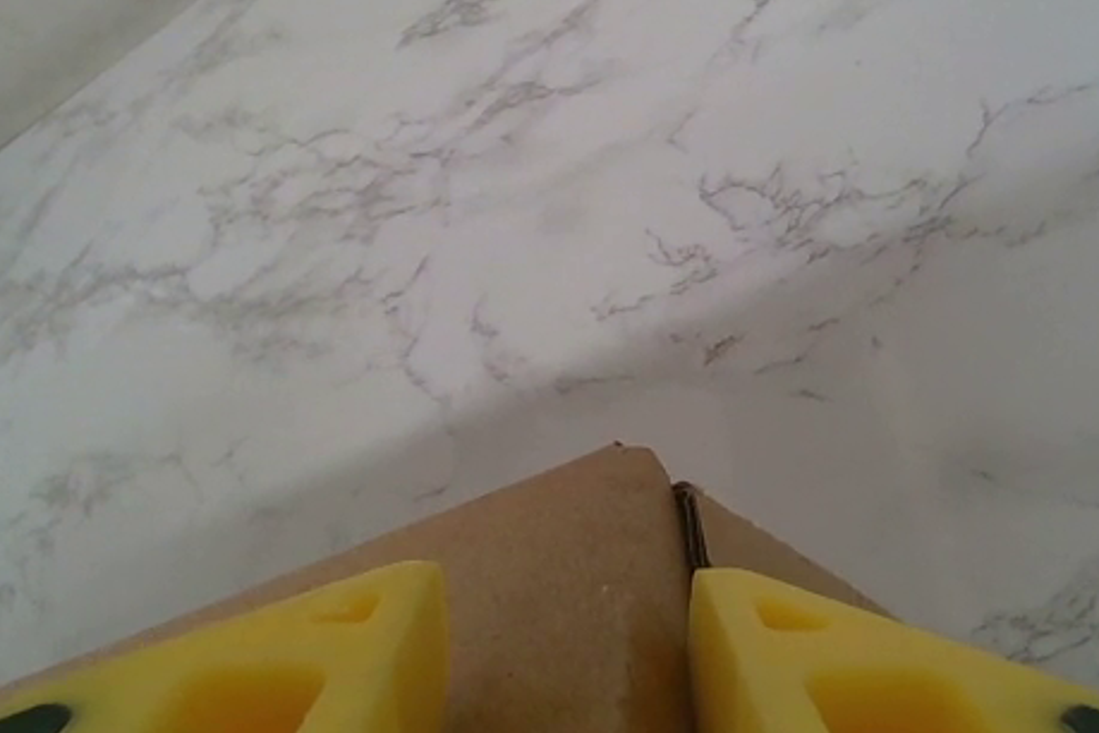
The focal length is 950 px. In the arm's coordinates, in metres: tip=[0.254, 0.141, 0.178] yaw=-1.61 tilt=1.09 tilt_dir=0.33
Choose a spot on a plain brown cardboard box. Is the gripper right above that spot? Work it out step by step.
Plain brown cardboard box: at (568, 705)
Going straight down, the gripper lands at: (608, 626)
Error right in the image ≈ -0.003 m
Error up in the image ≈ -0.008 m
Image right, in the arm's axes = (cos(yaw), sin(yaw)) = (cos(-1.61), sin(-1.61)) = (-0.039, -0.999)
Image up, in the arm's axes = (-sin(yaw), cos(yaw)) = (0.999, -0.039)
Move = error right × image right + error up × image up = -0.003 × (-0.039, -0.999) + (-0.008) × (0.999, -0.039) = (-0.008, 0.003) m
Goal = tip + move = (0.254, 0.141) + (-0.008, 0.003) = (0.246, 0.144) m
Length of the move = √((-0.008)² + 0.003²) = 0.009 m
Lined up (within 0.02 m)? 0.009 < 0.02, so yes
